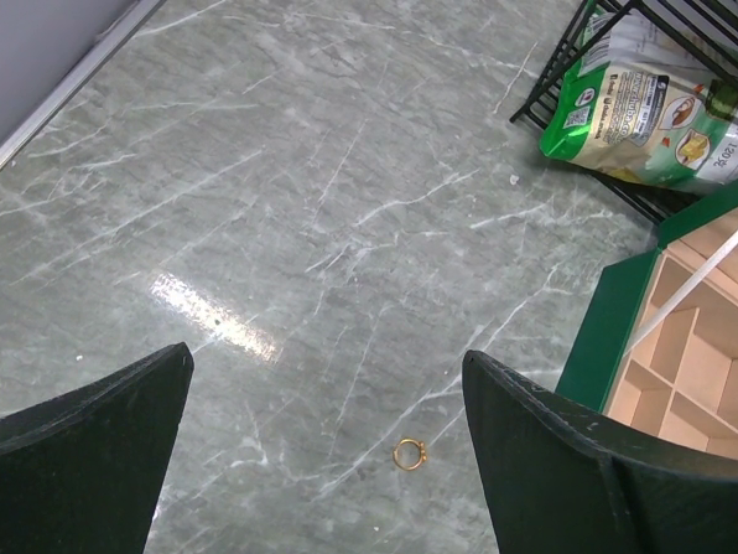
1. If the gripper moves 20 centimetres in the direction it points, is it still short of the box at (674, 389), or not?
no
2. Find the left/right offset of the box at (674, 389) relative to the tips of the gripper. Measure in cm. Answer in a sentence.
It comes to 27 centimetres right.
